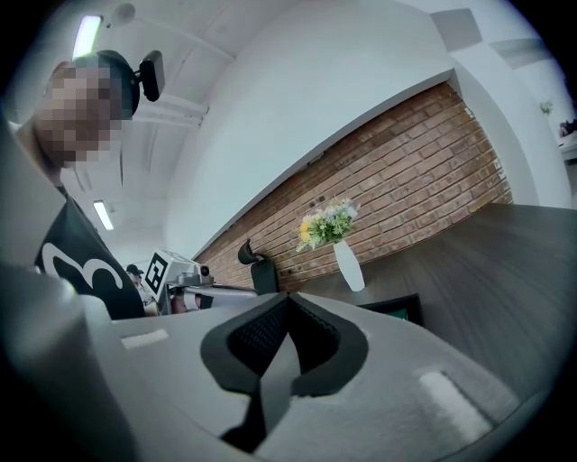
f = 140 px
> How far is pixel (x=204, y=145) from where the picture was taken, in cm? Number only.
116.8
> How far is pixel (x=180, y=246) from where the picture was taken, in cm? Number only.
203.0
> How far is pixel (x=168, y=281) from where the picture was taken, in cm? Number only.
14.4
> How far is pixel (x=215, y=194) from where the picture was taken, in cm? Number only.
114.3
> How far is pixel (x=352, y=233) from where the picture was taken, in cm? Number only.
71.0
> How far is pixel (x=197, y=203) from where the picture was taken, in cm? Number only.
136.2
